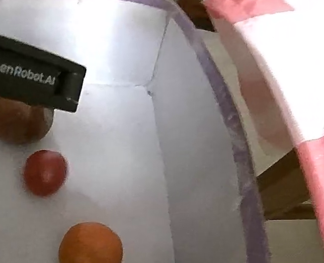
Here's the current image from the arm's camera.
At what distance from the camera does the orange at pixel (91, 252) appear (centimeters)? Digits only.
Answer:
19.3
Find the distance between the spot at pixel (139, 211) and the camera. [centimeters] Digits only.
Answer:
25.9
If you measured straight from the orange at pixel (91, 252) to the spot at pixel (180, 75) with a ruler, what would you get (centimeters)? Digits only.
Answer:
16.4
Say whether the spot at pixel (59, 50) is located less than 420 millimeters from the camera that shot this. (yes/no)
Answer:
Yes
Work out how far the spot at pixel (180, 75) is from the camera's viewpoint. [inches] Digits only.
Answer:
10.6
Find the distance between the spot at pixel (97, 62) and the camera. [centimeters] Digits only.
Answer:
32.3
